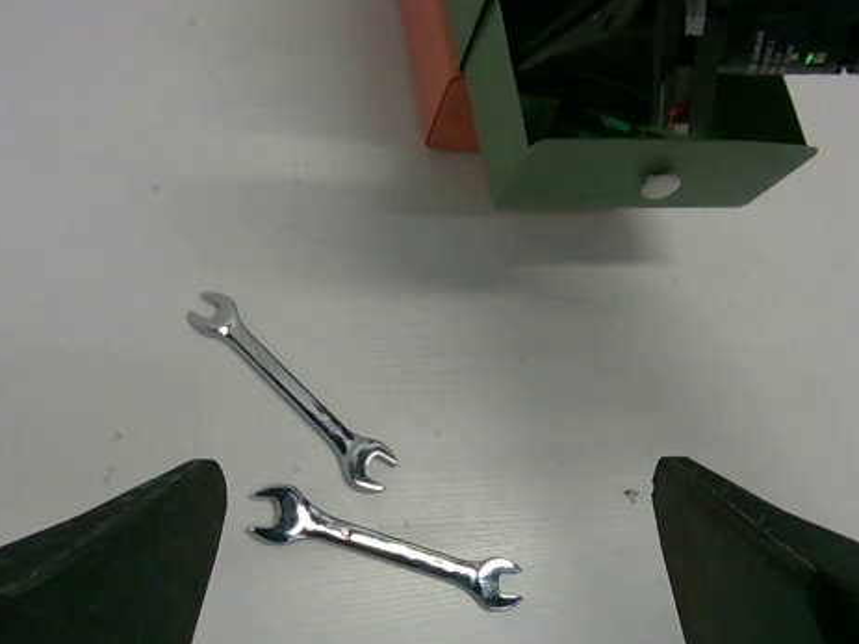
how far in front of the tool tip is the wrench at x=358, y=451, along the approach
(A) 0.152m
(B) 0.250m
A
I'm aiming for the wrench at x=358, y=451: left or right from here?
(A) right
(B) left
B
